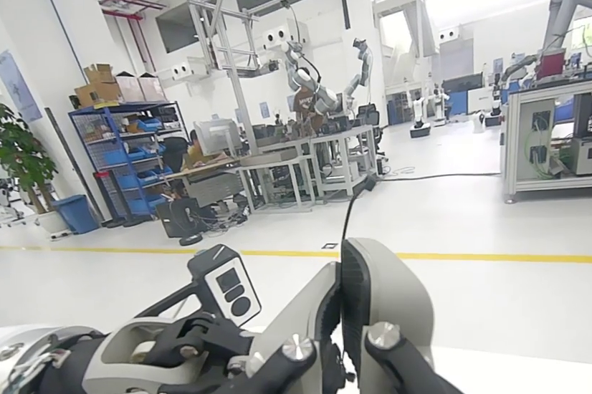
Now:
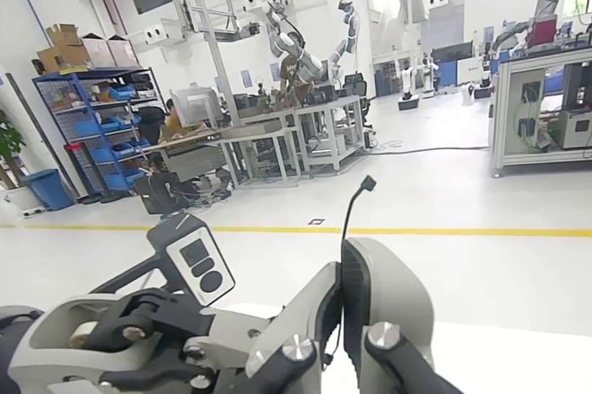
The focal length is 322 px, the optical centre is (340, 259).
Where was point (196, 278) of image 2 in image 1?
[228, 303]
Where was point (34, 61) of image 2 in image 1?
[71, 97]
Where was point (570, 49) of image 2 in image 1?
[579, 79]
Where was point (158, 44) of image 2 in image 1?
[184, 80]
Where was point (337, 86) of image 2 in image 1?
[351, 116]
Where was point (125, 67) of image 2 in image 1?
[153, 101]
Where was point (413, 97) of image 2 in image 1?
[424, 126]
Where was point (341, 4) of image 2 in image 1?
[355, 42]
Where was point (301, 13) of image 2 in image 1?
[317, 50]
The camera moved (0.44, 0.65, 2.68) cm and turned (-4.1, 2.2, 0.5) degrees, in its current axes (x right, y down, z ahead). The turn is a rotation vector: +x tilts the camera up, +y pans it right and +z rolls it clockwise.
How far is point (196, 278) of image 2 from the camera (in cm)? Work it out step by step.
In image 1: (228, 303)
Lens distortion: small
With the camera's turn undone = (228, 303) rotated by (4.1, -2.2, -0.5) degrees = (215, 281)
Disparity in x = 215 - 196 = 19 px
Pixels from centre = 215 - 340 = -125 px
Depth = (focal length * move right - pixels from centre * move ahead) / disparity = (322 * 0.44 - (-125) * 2.68) / 19 = (141.68 - (-335)) / 19 = 476.68 / 19 = 25.1 cm
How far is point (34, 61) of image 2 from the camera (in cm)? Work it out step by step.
In image 1: (71, 97)
Lens distortion: small
With the camera's turn undone = (71, 97) rotated by (4.1, -2.2, -0.5) degrees = (36, 63)
Disparity in x = 36 - 34 = 2 px, too small to triangulate
Estimated depth ≈ 368.4 cm
